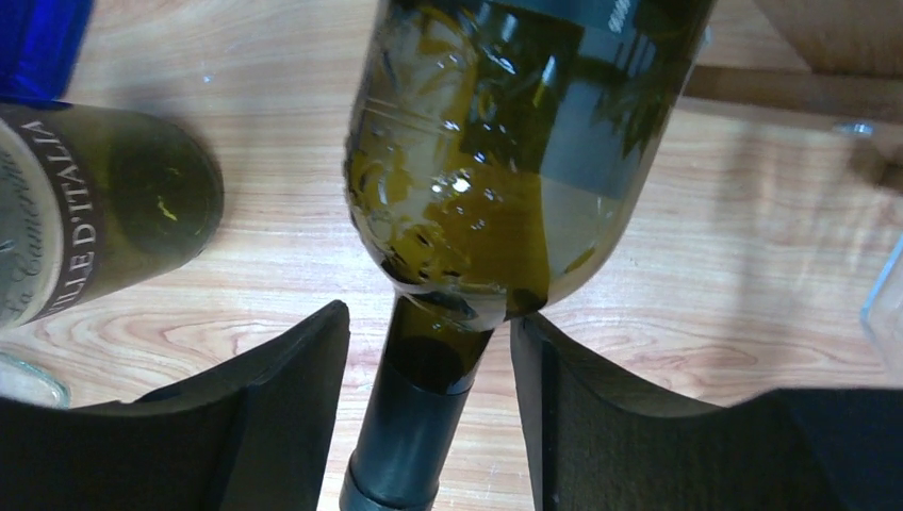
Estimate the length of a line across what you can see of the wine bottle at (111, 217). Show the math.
Actual size ~ 7.0 cm
Edge pixels: (111, 110), (111, 292)
Apparent size = 292 - 110 = 182 px
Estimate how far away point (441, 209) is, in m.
0.093
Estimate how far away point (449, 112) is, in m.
0.088
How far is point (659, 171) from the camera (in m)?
0.191
